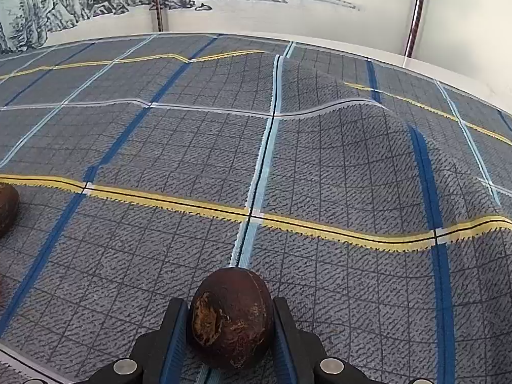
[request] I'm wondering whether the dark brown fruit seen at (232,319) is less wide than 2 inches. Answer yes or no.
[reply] Yes
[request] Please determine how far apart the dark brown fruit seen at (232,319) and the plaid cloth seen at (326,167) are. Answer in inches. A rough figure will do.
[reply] 5 inches
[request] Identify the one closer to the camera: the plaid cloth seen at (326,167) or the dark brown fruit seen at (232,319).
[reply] The dark brown fruit
